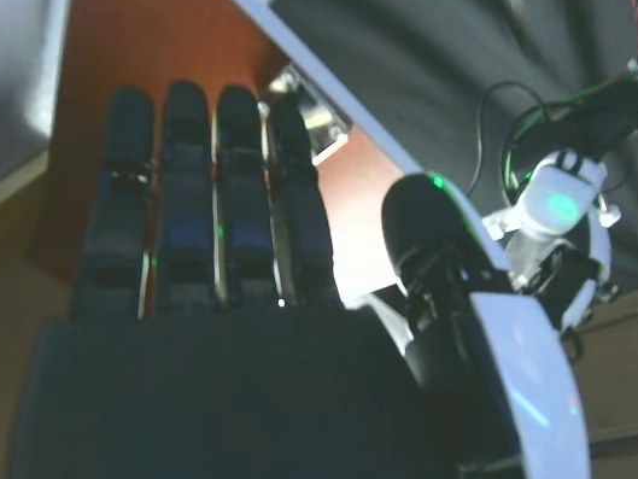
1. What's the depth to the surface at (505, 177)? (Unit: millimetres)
362 millimetres
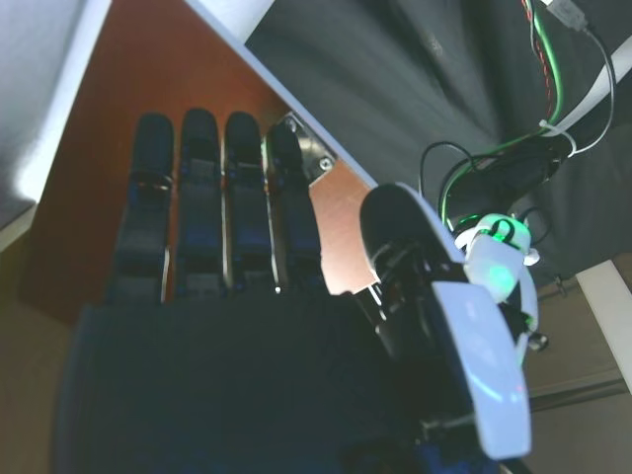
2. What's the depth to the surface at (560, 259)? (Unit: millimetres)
820 millimetres
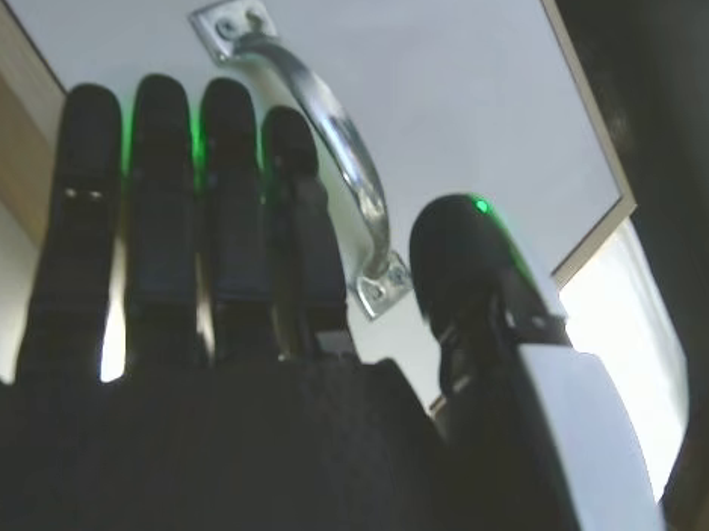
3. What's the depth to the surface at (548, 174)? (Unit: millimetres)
285 millimetres
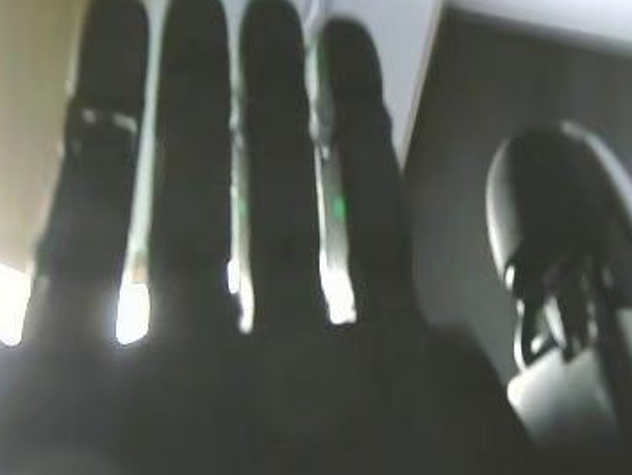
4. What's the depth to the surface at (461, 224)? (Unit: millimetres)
935 millimetres
